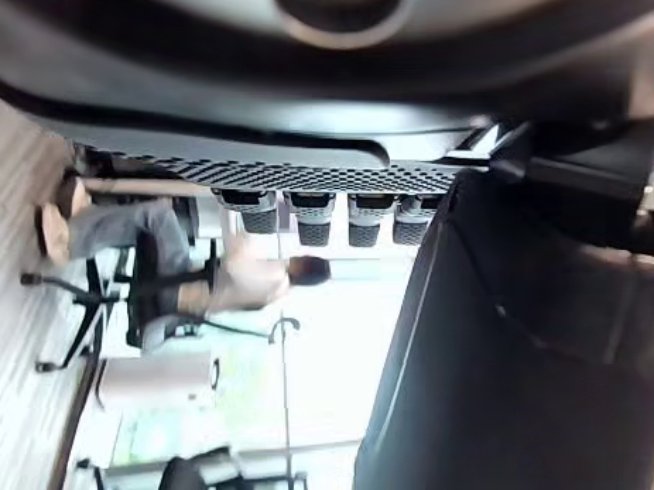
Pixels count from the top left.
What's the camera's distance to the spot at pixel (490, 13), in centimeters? 4.4 centimeters
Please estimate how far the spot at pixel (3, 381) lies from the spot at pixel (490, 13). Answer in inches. 74.4 inches
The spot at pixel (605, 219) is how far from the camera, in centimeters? 5.3 centimeters
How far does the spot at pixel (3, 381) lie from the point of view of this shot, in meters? 1.482 meters
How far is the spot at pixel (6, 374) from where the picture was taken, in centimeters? 150.2 centimeters
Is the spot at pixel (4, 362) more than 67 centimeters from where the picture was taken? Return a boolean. true
